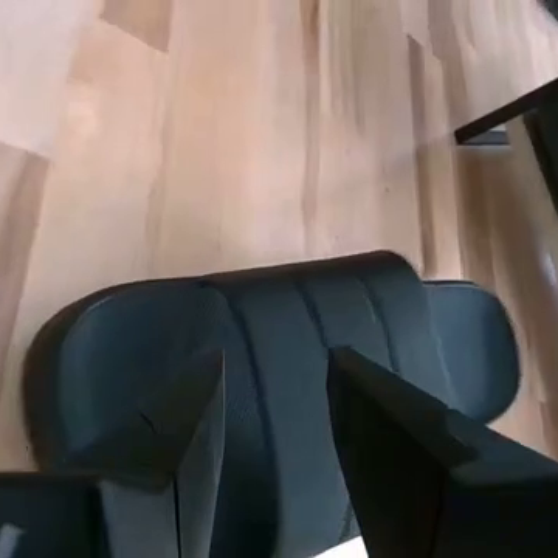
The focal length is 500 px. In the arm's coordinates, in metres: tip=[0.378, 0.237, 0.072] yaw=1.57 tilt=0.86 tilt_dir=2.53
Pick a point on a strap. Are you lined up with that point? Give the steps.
Strap: pixel (272, 365)
Spot straight below the gripper: (134, 393)
Offset right in the picture ≈ 0.022 m
Offset up in the picture ≈ 0.006 m
Picture right, in the arm's axes = (cos(yaw), sin(yaw)) = (cos(1.57), sin(1.57)) = (0.001, 1.000)
Picture up, in the arm's axes = (-sin(yaw), cos(yaw)) = (-1.000, 0.001)
Move = offset right · picture right + offset up · picture up = 0.022 · (0.001, 1.000) + 0.006 · (-1.000, 0.001) = (-0.006, 0.022) m
Goal = tip + move = (0.378, 0.237) + (-0.006, 0.022) = (0.372, 0.259) m
Distance to move = √((-0.006)² + 0.022²) = 0.023 m
Lined up (within 0.02 m)? 0.023 ≥ 0.02, so no
